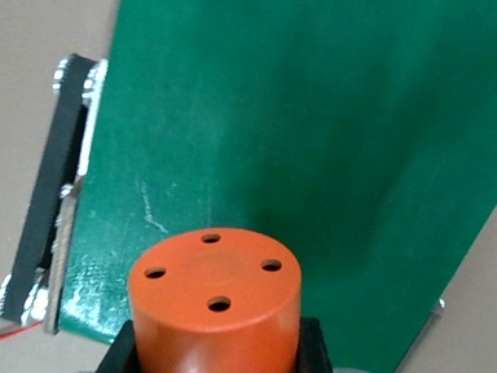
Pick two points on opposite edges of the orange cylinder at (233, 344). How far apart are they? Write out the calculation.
Real size ≈ 4.1 cm
Edges: (136, 344), (298, 344)
Size in pixels = 298 − 136 = 162 px
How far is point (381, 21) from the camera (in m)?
0.159
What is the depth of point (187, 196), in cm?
19.2
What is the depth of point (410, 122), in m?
0.172
